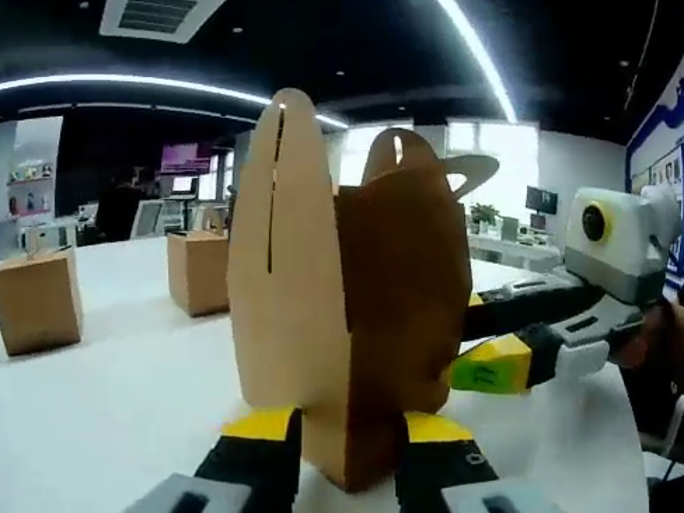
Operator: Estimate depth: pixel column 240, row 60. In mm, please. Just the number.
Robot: 3064
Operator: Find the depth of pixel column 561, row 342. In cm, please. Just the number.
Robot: 11.4
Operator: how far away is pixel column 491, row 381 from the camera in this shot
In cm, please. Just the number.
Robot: 11.8
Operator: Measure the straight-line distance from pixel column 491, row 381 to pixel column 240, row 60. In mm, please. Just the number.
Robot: 4174
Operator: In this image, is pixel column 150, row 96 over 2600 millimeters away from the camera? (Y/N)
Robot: Y
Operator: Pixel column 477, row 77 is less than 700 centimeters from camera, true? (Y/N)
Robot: Y
